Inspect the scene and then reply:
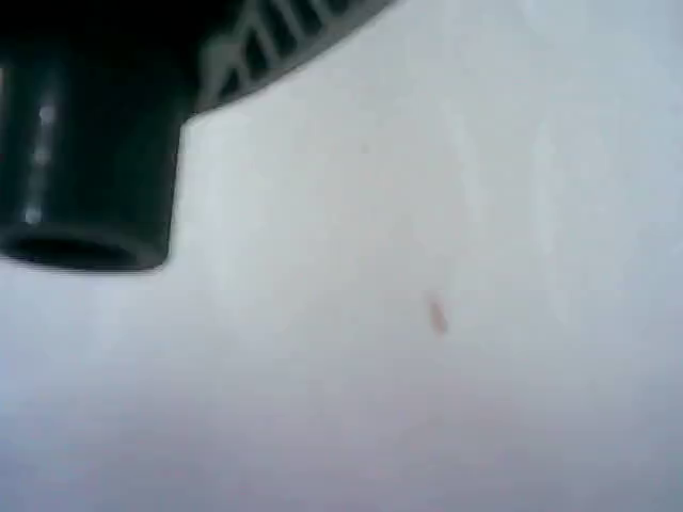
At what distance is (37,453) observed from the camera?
0.078 metres

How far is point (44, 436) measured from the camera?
79 millimetres

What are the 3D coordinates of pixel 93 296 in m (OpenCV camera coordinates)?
(-0.041, 0.008, 0.083)

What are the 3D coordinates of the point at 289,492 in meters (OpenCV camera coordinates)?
(-0.008, 0.045, 0.090)

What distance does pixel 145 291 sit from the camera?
3.38 inches

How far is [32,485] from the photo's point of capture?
7.7cm

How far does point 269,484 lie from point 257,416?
0.49 inches

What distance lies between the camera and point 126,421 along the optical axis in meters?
0.083

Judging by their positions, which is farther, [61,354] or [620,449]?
[620,449]

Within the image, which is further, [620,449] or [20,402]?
[620,449]

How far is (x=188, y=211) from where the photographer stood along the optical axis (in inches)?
3.51

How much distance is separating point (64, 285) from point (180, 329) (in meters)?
0.020

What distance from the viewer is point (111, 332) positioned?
3.28 inches

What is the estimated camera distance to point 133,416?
0.083m

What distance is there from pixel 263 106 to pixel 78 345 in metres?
0.055
